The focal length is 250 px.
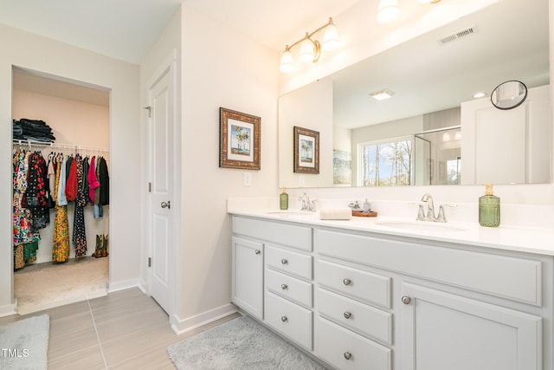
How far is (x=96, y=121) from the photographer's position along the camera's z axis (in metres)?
3.85

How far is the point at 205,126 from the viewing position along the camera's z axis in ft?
6.35

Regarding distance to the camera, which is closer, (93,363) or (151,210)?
(93,363)

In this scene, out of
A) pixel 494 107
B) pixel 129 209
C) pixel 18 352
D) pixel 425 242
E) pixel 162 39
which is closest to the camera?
pixel 425 242

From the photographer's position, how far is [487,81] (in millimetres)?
1312

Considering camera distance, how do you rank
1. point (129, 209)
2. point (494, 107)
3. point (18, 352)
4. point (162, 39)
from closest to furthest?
1. point (494, 107)
2. point (18, 352)
3. point (162, 39)
4. point (129, 209)

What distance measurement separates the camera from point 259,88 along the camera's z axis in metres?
2.29

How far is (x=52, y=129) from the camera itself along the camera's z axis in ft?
11.5

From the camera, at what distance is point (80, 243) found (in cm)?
342

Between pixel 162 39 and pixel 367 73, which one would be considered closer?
pixel 367 73

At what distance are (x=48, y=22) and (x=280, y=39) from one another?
1907 millimetres

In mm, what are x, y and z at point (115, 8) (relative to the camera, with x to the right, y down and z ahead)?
(-1216, -1331, 1868)

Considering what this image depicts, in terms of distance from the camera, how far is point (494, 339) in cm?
83

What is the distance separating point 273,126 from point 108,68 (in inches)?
72.0

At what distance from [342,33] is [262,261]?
1.81 m

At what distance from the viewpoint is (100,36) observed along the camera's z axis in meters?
2.23

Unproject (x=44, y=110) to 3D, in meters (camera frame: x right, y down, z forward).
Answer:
(-3.24, -1.04, 3.46)

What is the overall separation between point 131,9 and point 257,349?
8.52 feet

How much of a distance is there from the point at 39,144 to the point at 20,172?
496mm

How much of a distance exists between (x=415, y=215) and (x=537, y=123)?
72 centimetres

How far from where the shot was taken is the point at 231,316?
6.64 feet

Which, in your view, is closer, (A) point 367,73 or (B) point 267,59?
(A) point 367,73

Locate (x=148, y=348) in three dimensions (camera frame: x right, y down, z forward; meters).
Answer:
(-0.84, 1.07, 1.62)
